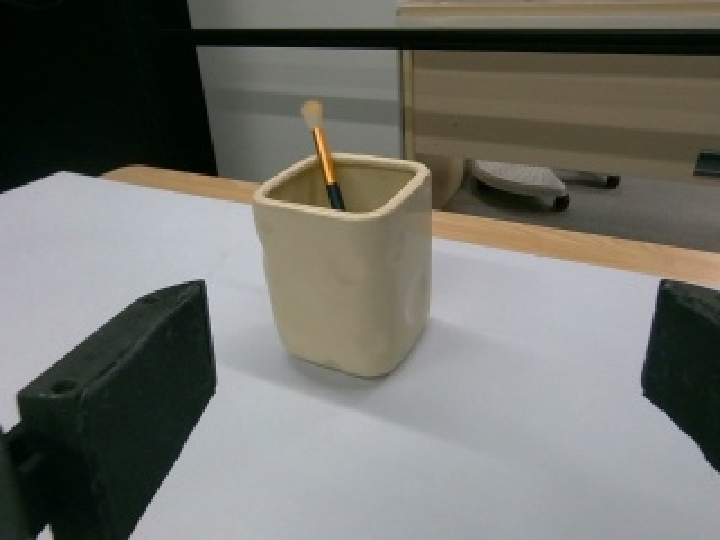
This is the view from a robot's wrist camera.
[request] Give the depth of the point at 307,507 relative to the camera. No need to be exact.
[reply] 22 cm.
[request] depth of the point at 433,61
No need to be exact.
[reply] 137 cm.
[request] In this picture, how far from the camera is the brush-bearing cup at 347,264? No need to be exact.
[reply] 24 cm.
